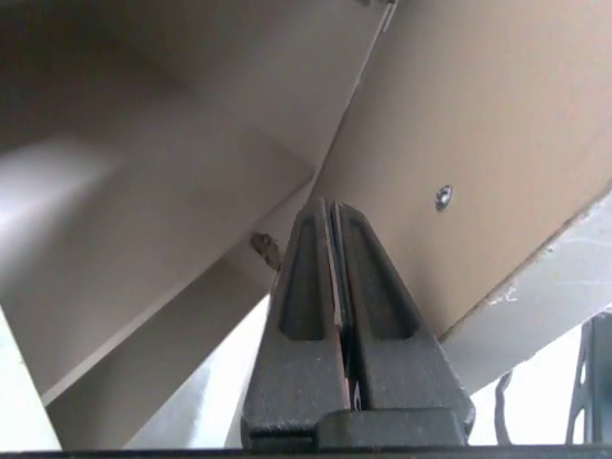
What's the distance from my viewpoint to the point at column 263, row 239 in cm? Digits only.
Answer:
63.2
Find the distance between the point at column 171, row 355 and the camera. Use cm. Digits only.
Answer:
60.8
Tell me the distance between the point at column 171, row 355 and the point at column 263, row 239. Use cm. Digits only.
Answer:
21.9
